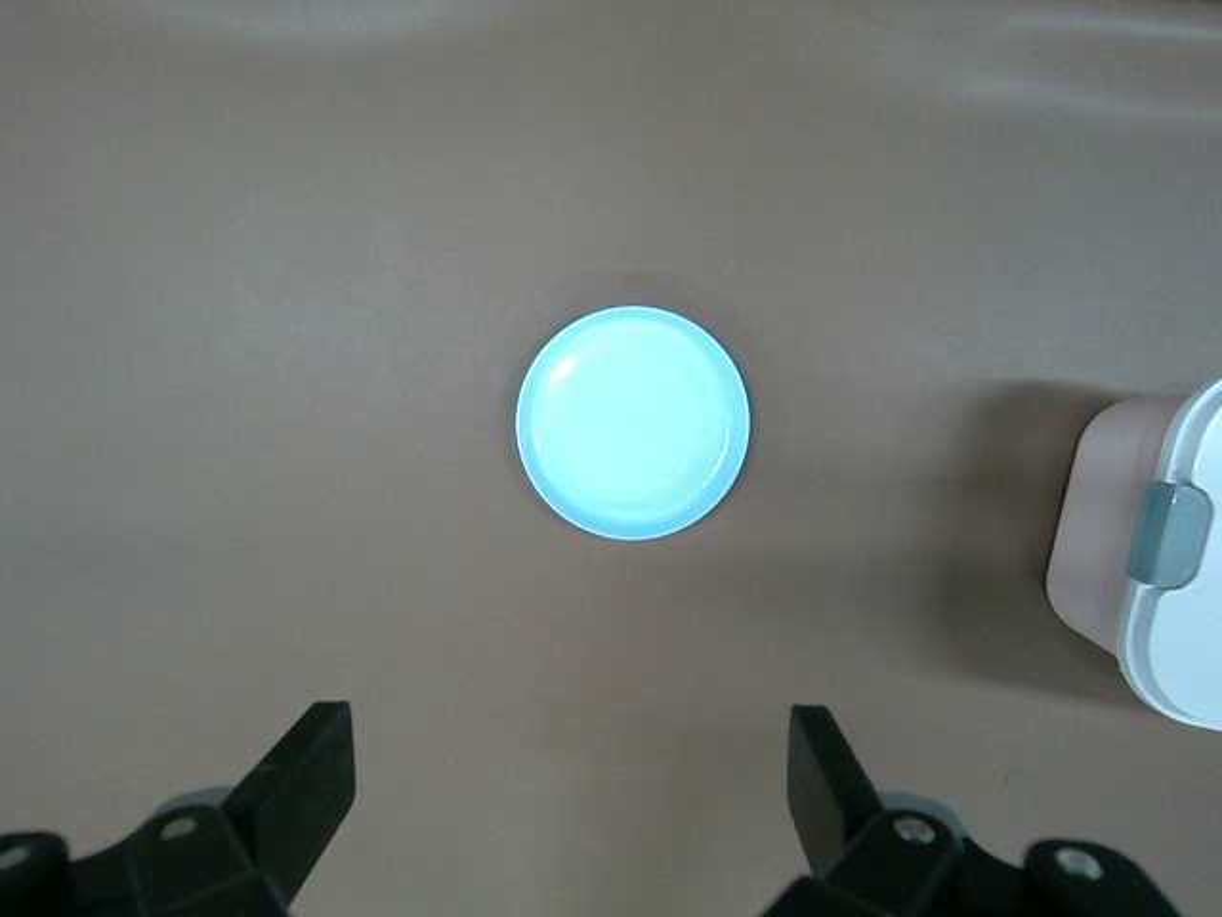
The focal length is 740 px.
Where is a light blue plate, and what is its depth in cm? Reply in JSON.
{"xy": [634, 421], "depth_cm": 60.3}
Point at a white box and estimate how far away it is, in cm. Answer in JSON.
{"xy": [1165, 574], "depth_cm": 45.7}
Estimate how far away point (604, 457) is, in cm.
60.6
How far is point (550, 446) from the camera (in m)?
0.60
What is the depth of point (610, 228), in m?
0.59
